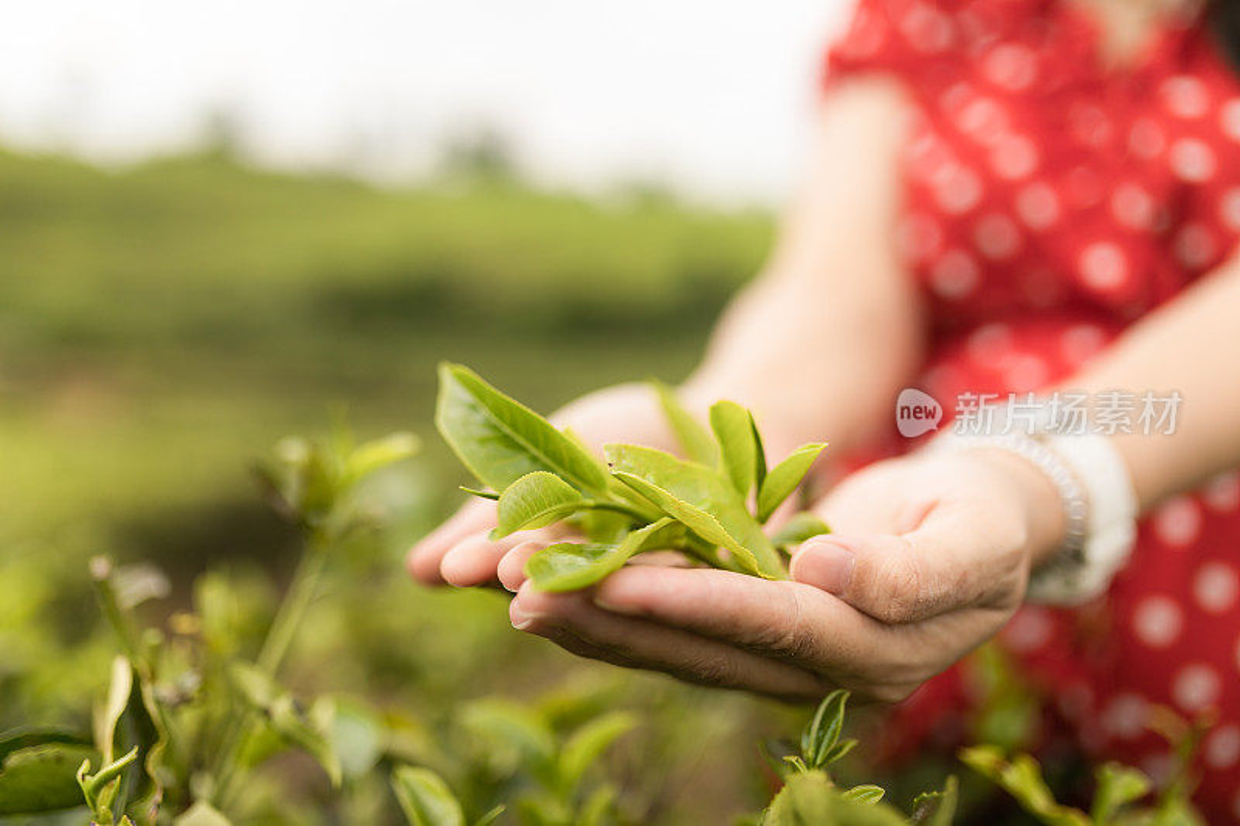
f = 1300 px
Would you say the white beaded bracelet at column 1082, row 509 is wider than 30 mm? Answer: yes
What is the maximum extent of the green stem at column 270, row 657, in millimetres? Leave out the unit. Answer: 87
Depth of the green stem at column 270, row 657 from the viewer, in millimetres? Leave out the unit. Answer: 404
How far away does the white beaded bracelet at column 1082, row 509 sit from the point where this was shot, in millimetres? Leave out the unit. Answer: 406
